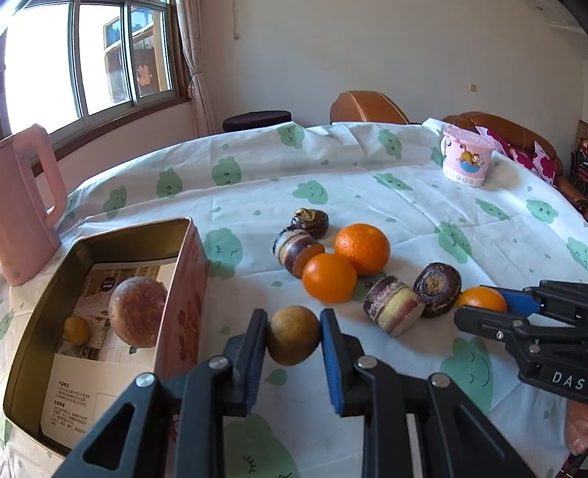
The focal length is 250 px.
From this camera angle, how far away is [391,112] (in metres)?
1.155

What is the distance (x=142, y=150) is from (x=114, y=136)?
297 millimetres

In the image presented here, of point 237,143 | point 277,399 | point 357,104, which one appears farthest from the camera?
point 357,104

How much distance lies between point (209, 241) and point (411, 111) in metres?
2.665

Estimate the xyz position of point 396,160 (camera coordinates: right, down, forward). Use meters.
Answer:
(0.181, -0.142, 0.391)

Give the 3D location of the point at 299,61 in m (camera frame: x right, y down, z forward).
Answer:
(0.057, -1.727, 1.915)

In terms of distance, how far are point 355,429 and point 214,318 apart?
123mm

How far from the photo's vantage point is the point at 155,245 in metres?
0.207

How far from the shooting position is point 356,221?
0.842 feet

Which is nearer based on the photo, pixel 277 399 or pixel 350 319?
pixel 277 399

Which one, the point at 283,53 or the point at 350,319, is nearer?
the point at 350,319

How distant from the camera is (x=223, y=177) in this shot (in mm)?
347

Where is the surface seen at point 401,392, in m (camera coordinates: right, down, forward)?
(0.033, 0.046, 0.059)

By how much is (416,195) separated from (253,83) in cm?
236.5

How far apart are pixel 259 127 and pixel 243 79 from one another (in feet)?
2.431

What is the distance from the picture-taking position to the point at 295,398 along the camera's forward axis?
119 millimetres

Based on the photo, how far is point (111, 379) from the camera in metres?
0.117

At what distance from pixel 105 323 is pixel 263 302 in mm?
146

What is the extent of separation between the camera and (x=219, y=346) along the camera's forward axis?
0.148 meters

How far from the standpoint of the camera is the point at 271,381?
0.421ft

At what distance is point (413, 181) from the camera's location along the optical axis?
1.132 ft

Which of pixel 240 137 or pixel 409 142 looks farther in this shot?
pixel 409 142

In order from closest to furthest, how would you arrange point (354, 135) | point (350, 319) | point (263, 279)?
point (350, 319), point (263, 279), point (354, 135)
